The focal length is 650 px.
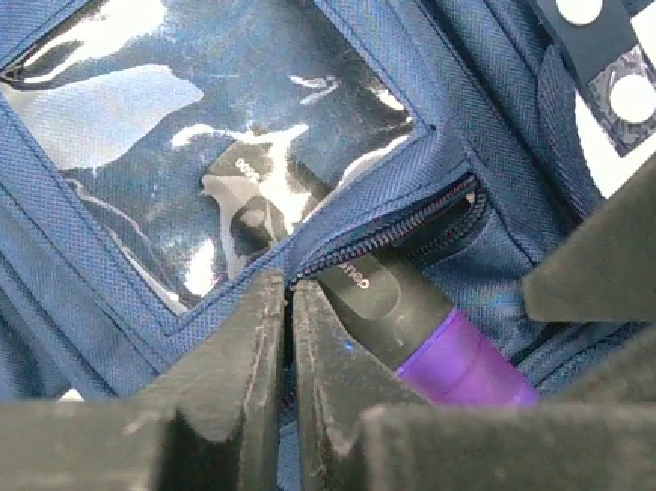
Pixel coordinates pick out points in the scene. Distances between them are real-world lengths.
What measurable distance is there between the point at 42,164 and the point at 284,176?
0.216 feet

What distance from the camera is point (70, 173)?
0.18 metres

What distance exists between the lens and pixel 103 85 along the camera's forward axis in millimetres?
177

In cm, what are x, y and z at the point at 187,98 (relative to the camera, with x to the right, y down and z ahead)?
(-4.0, -4.1, 18.0)

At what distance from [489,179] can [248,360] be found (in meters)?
0.11

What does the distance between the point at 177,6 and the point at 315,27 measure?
39 millimetres

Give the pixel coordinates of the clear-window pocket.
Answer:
(183, 131)

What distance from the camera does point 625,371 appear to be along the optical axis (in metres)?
0.10

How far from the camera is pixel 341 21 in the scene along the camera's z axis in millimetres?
180

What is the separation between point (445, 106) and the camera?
0.584 feet

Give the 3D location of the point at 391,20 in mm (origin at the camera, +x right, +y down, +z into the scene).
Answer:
(18, -63, 181)

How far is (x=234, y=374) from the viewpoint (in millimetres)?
89

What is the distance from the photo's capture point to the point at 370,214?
163 millimetres

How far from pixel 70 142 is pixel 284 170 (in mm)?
60

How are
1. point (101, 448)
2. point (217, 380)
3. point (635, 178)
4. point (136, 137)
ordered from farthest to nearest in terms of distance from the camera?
1. point (136, 137)
2. point (635, 178)
3. point (217, 380)
4. point (101, 448)

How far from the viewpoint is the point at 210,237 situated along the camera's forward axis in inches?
7.02

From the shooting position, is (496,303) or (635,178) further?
(496,303)

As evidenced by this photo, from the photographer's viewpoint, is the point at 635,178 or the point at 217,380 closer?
the point at 217,380
